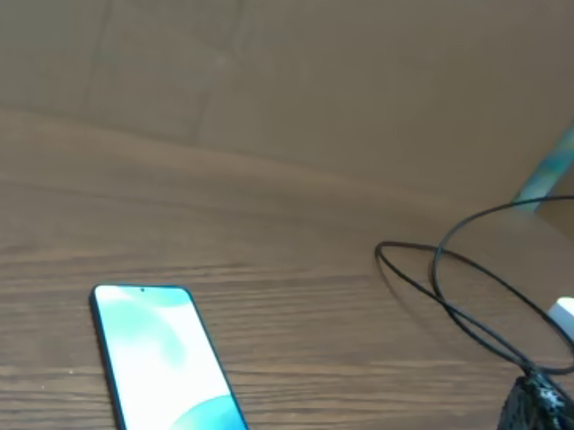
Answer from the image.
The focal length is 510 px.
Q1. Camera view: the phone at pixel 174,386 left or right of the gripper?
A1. Left, I think.

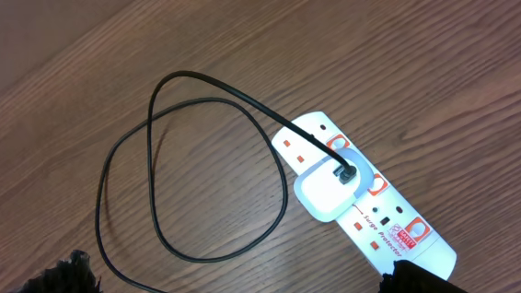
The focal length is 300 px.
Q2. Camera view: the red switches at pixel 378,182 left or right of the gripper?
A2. Right, I think.

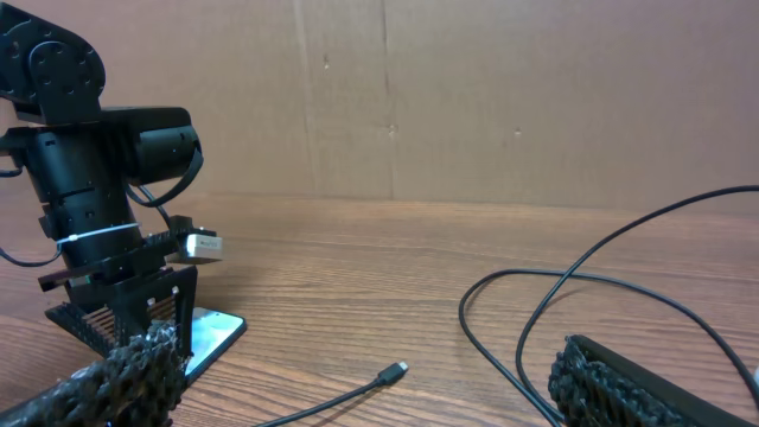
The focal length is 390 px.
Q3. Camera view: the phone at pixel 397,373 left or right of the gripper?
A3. Right, I think.

